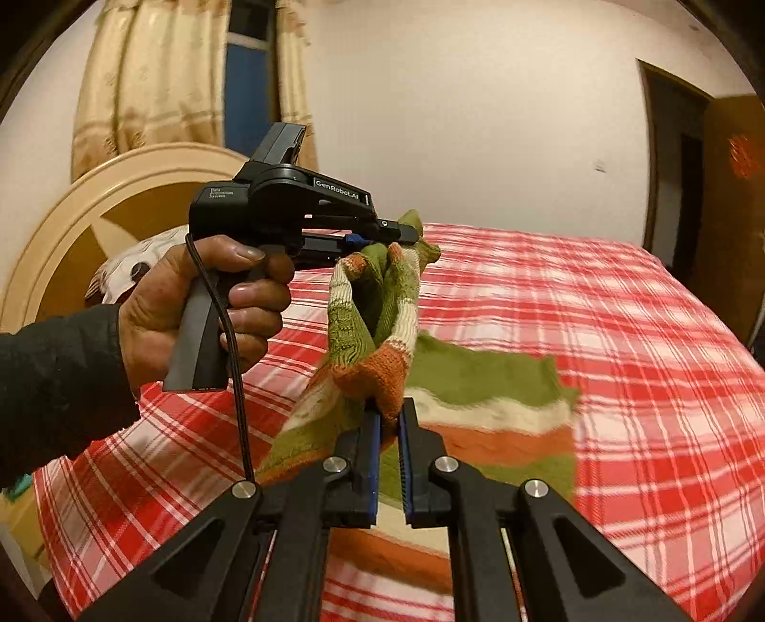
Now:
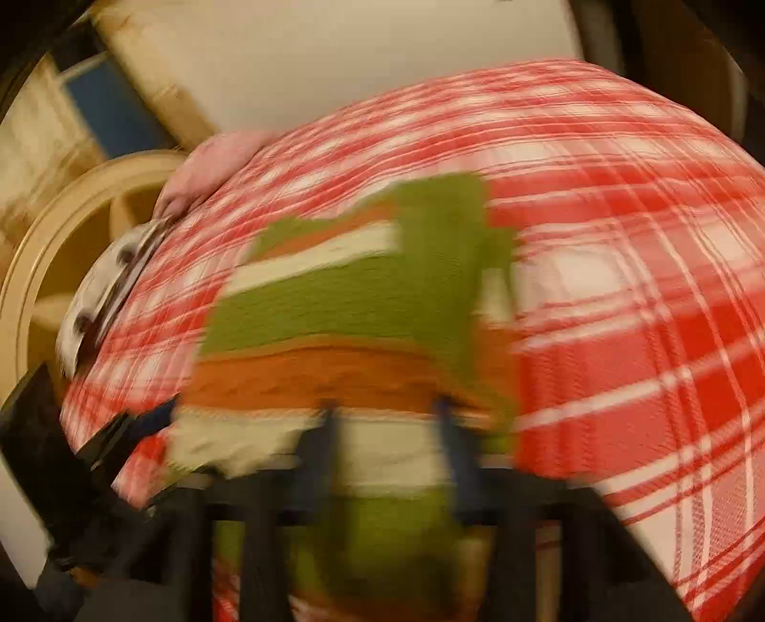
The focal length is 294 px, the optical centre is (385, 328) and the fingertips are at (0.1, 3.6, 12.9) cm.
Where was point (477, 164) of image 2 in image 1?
[556, 339]
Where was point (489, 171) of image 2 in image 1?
[563, 348]
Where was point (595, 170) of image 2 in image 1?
[629, 366]
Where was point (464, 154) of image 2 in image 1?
[547, 328]
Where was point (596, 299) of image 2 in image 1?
[612, 442]
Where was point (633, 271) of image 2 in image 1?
[636, 432]
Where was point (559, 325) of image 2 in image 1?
[590, 450]
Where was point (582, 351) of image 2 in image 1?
[600, 465]
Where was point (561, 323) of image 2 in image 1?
[592, 449]
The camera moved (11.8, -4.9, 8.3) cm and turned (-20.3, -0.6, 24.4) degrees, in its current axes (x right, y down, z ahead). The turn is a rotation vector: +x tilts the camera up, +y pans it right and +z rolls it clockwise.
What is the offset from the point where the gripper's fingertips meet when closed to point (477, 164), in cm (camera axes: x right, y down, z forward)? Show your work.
In image 1: (556, 339)
Lens distortion: too large to triangulate
Depth ≈ 23.9 cm
Right of the camera ≈ 8.8 cm
Down from the camera ≈ -15.7 cm
Offset = (right, down, depth) - fingertips = (8.8, -15.7, 23.9) - (0.1, 3.6, 12.9) = (8.7, -19.3, 11.0) cm
Would closing now pinch that exact spot? no
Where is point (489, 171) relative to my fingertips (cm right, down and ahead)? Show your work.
In image 1: (563, 348)
Lens distortion: too large to triangulate
Depth ≈ 22.5 cm
Right of the camera ≈ 9.3 cm
Down from the camera ≈ -14.1 cm
Offset = (right, down, depth) - fingertips = (9.3, -14.1, 22.5) - (0.1, 3.6, 12.9) = (9.2, -17.7, 9.6) cm
Would closing now pinch that exact spot? no
